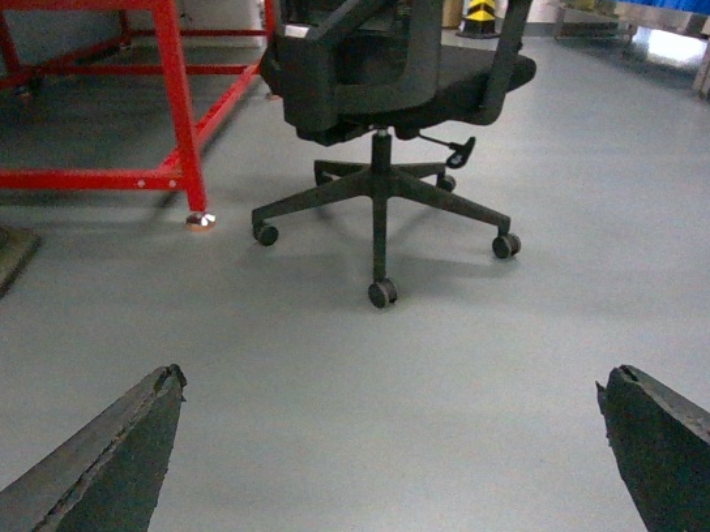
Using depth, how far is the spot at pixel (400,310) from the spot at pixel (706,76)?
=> ~2397 mm
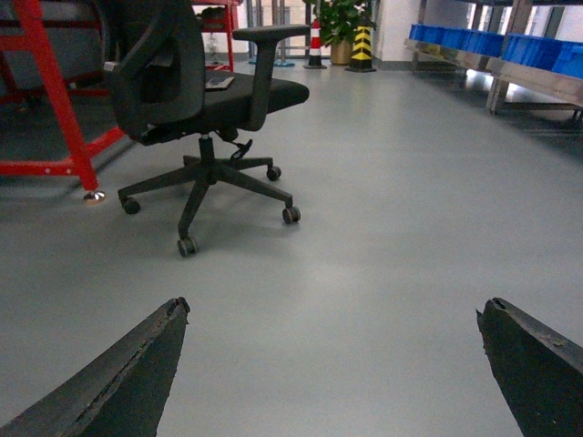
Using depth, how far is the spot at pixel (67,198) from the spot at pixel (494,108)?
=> ~2619 mm
